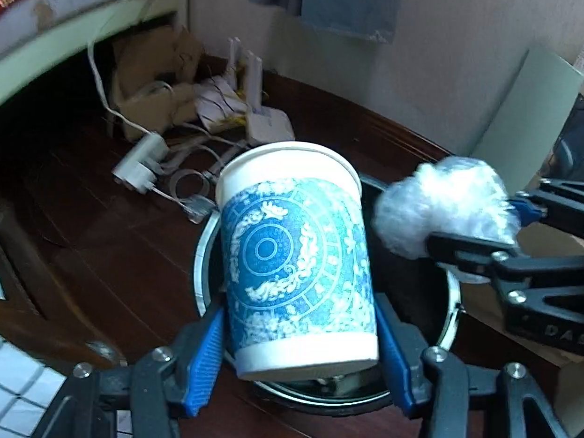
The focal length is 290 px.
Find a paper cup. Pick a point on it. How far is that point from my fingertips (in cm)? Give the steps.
Where the fingertips would meet: pixel (297, 299), depth ≈ 13.1 cm
Paper cup: pixel (297, 262), depth ≈ 8.9 cm
Ahead = object depth - fingertip depth = 8.9 - 13.1 = -4.2 cm
Right of the fingertips ≈ 0.0 cm
Down from the fingertips ≈ -2.3 cm
Distance = √(ahead² + right² + down²) = √((-4.2)² + 0.0² + (-2.3)²) = 4.8 cm
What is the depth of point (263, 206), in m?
0.10
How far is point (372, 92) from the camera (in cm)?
64.9
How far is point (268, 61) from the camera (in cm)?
72.5
